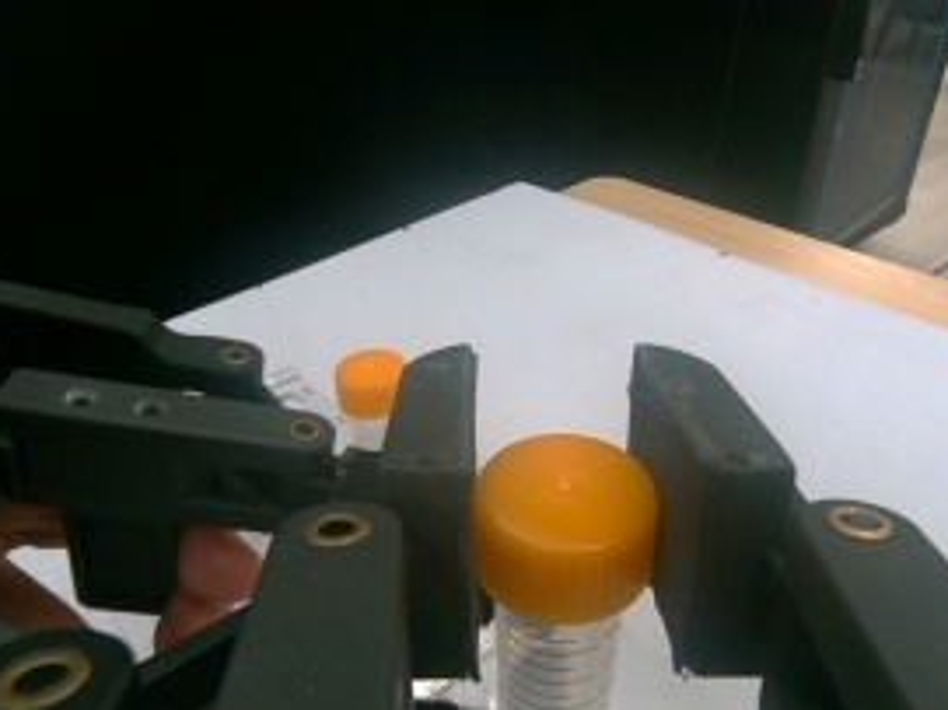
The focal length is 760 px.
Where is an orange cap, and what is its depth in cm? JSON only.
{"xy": [564, 491], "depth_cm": 9.1}
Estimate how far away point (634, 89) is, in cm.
143.8
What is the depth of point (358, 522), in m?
0.073
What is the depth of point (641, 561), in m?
0.090
